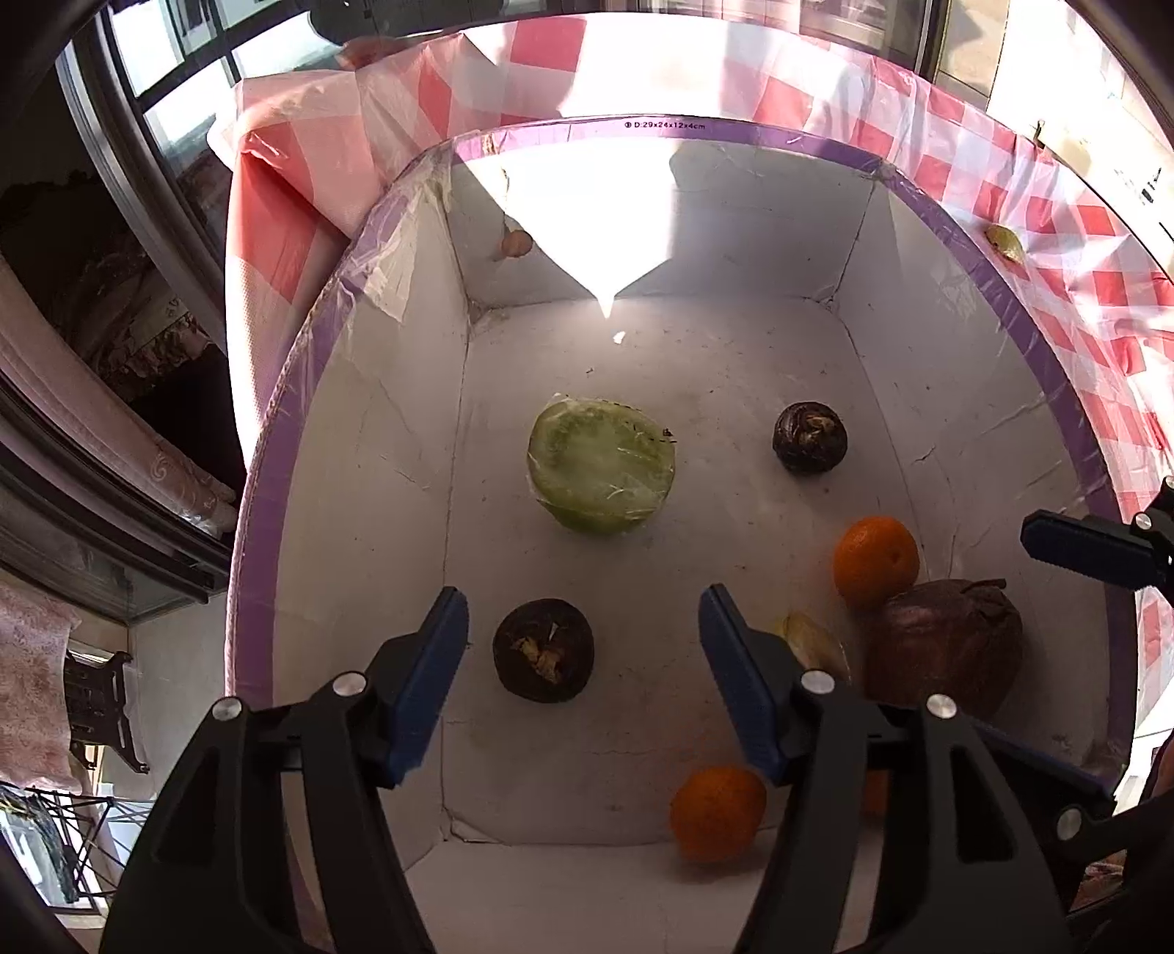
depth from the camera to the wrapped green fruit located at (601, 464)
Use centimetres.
About 18.2 centimetres.
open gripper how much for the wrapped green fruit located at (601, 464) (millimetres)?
Something like 60 millimetres.
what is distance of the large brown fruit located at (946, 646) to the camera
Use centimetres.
The depth is 11.2 centimetres.
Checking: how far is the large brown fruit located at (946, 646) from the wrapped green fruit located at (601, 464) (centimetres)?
About 15.2 centimetres, straight-line.
